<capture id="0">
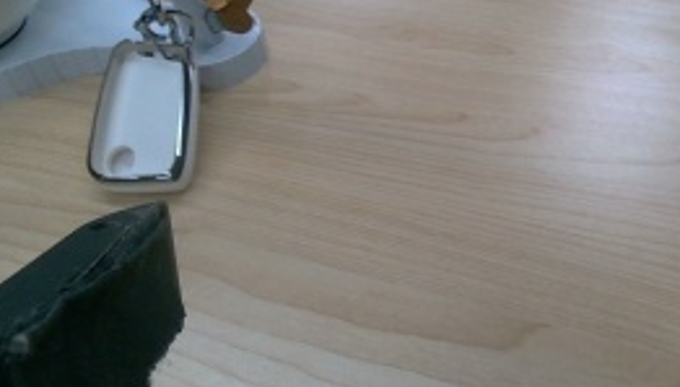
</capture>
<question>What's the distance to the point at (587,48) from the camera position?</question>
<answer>Roughly 280 millimeters.</answer>
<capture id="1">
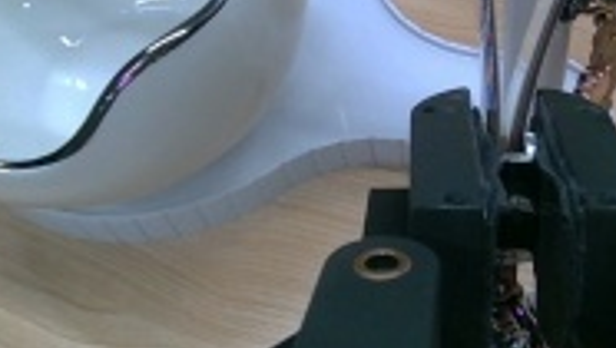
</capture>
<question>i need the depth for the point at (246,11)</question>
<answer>The depth is 188 millimeters.</answer>
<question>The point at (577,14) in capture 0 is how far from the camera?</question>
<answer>Roughly 302 millimeters.</answer>
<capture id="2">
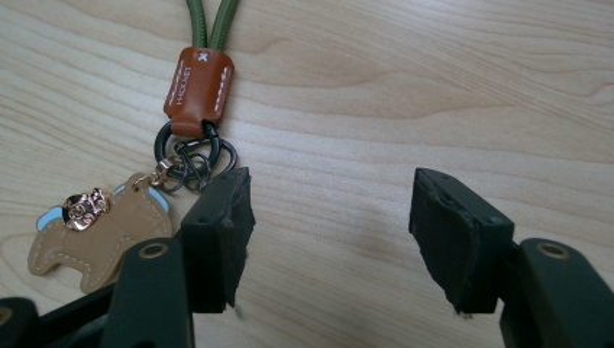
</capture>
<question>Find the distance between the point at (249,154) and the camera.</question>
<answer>137 millimeters.</answer>
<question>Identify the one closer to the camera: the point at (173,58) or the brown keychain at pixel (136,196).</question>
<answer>It looks like the brown keychain at pixel (136,196) is nearer.</answer>
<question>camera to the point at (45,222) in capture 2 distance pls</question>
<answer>Roughly 126 millimeters from the viewpoint.</answer>
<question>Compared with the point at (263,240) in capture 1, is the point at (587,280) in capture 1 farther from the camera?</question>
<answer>No</answer>
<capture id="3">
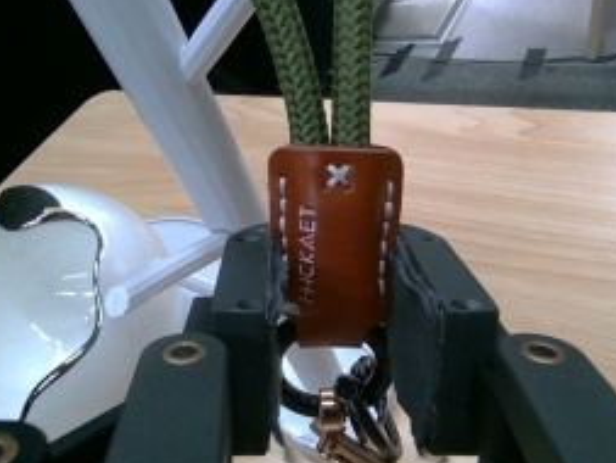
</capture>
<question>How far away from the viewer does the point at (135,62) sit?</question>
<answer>Looks like 122 millimeters.</answer>
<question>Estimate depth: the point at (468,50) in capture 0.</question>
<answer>287 millimeters or so.</answer>
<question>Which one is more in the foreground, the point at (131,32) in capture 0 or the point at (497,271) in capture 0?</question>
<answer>Pretty sure it's the point at (497,271) in capture 0.</answer>
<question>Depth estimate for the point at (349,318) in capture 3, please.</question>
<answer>Its depth is about 97 millimeters.</answer>
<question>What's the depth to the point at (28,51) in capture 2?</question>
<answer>Around 150 millimeters.</answer>
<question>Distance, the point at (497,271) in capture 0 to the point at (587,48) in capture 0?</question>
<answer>I get 152 millimeters.</answer>
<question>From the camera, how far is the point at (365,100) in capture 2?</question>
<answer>Depth: 143 millimeters.</answer>
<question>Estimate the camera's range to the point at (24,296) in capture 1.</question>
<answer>That's 256 millimeters.</answer>
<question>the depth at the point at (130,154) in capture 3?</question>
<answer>Maybe 472 millimeters.</answer>
